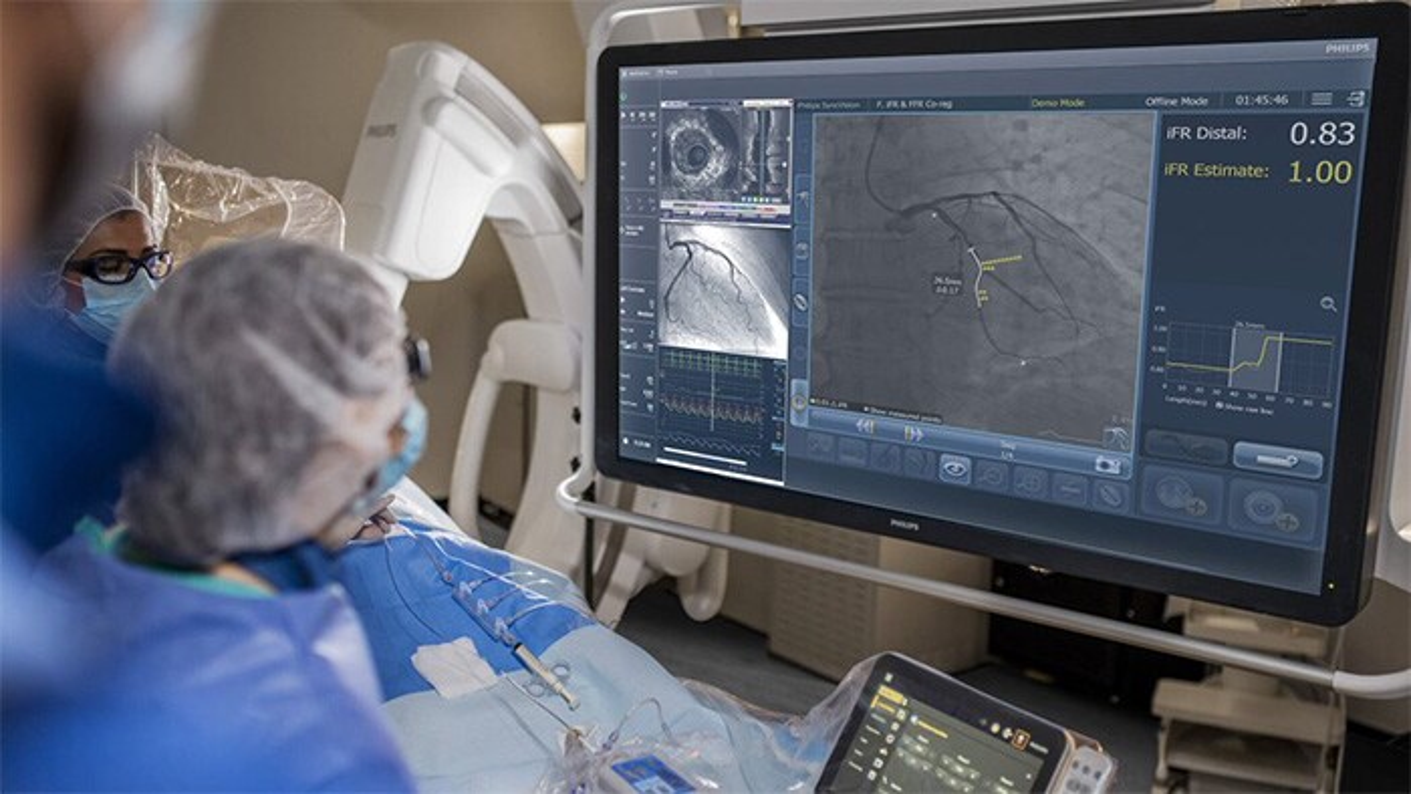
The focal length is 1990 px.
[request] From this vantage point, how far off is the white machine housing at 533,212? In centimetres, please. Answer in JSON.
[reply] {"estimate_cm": 520.6}
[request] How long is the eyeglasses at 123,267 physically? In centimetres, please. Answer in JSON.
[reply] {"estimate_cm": 13.2}
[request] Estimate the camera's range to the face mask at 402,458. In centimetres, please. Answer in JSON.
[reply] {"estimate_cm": 170.0}
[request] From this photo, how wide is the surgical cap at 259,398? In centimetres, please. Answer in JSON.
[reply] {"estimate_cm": 24.0}
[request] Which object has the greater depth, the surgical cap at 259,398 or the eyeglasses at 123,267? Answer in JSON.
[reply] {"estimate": "eyeglasses"}
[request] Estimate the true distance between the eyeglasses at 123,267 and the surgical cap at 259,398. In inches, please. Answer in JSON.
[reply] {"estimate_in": 37.3}
